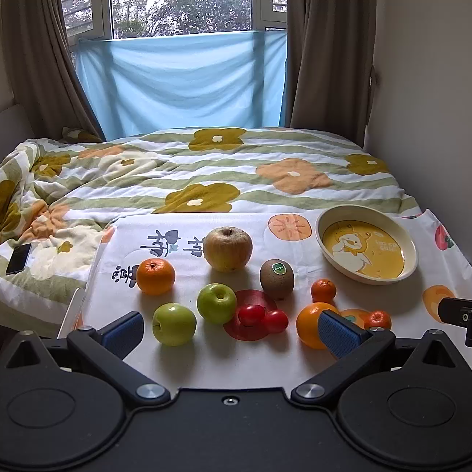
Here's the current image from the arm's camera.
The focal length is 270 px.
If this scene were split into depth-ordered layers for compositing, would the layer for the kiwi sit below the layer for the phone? No
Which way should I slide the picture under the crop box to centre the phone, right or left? Right
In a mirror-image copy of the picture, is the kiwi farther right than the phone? No
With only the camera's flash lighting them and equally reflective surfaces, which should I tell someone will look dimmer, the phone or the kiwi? The phone
